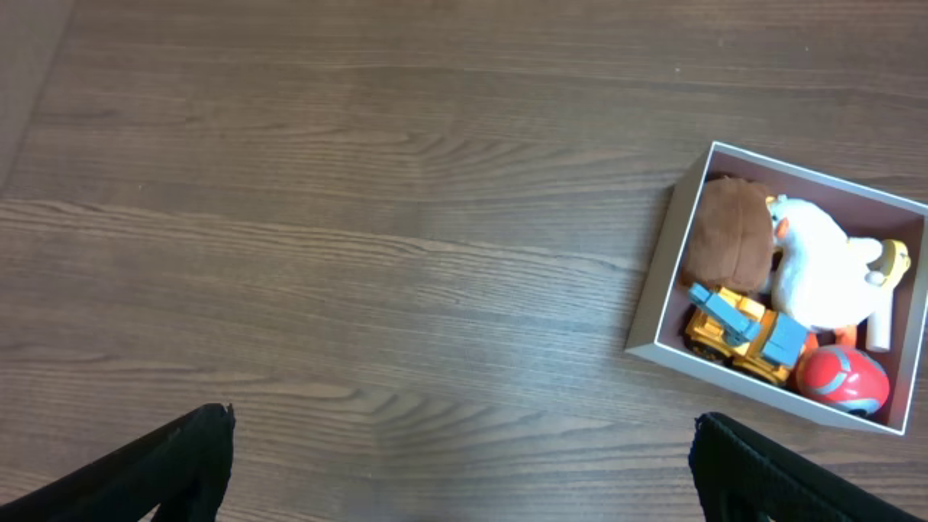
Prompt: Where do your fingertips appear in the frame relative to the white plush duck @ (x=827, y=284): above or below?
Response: Below

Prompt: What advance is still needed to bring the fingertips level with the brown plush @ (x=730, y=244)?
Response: Around 292 millimetres

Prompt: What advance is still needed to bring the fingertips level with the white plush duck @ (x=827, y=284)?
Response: Around 284 millimetres

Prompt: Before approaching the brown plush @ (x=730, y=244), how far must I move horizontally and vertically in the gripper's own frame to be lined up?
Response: 221 millimetres right; 88 millimetres down

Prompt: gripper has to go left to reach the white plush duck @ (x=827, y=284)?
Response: No

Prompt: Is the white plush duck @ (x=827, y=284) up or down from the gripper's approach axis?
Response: Down

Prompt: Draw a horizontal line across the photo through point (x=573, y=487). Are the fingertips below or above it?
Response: Above

